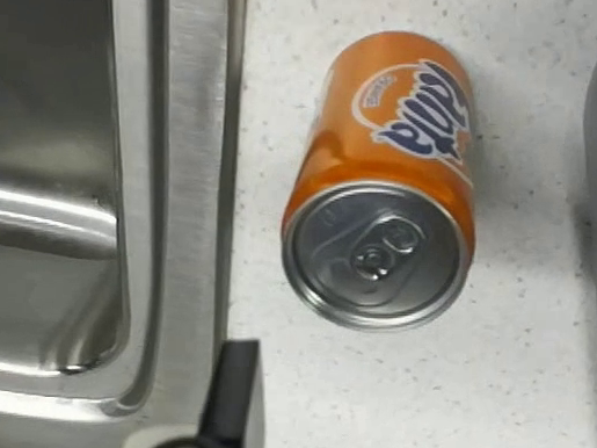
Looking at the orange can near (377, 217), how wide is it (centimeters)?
Roughly 5.1 cm.

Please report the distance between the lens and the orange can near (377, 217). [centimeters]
It's 23.4 cm away.

